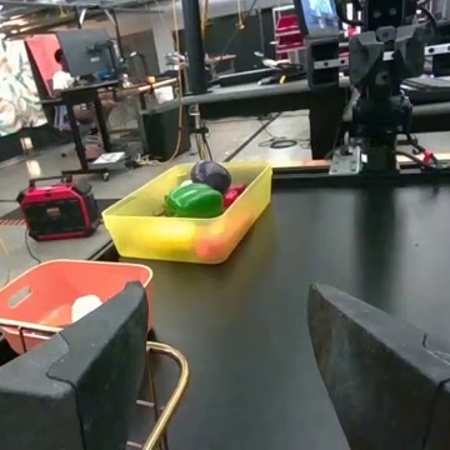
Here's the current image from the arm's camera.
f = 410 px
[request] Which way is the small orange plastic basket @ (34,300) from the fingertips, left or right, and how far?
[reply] left: 7 in
